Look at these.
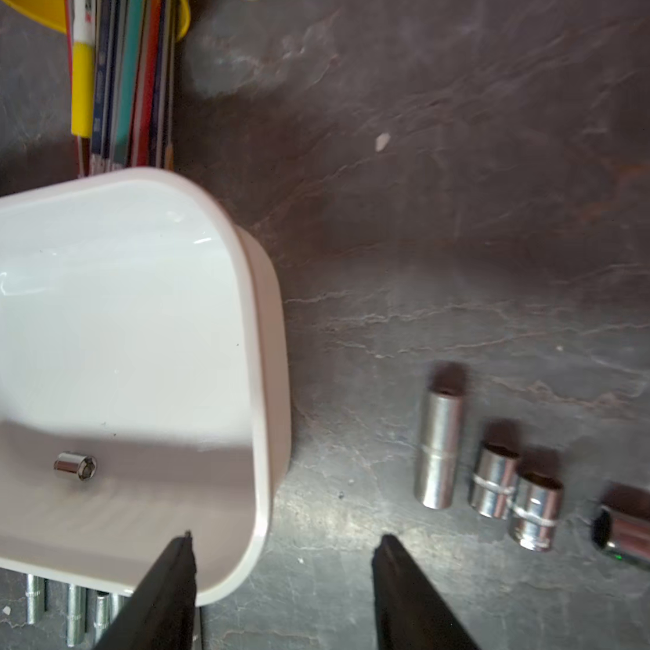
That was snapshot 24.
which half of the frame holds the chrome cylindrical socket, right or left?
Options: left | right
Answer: right
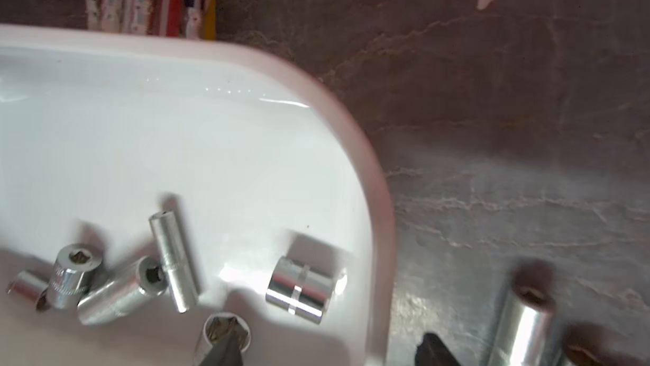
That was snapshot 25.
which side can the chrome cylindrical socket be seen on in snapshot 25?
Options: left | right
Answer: left
